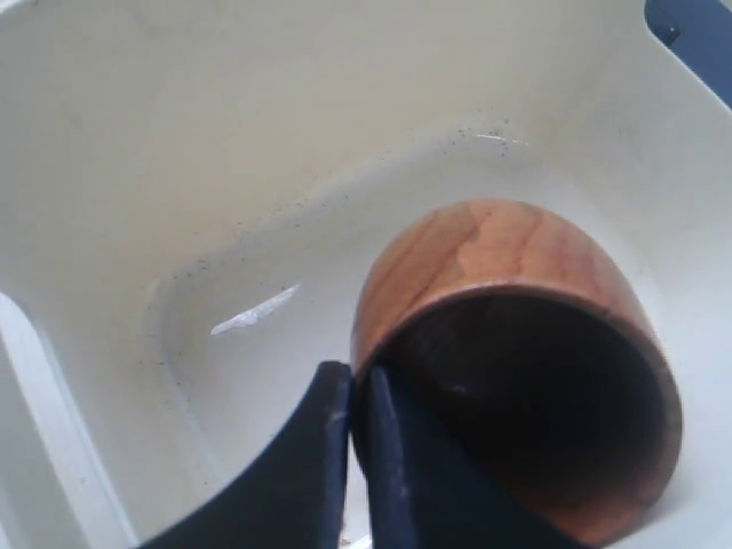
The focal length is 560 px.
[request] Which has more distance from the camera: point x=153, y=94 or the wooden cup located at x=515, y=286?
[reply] point x=153, y=94
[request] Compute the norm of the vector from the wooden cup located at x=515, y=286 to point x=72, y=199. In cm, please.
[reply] 15.6
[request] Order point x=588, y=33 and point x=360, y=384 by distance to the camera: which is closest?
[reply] point x=360, y=384
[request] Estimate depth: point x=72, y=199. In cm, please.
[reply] 19.0
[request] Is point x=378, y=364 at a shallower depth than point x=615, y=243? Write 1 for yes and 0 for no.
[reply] 1
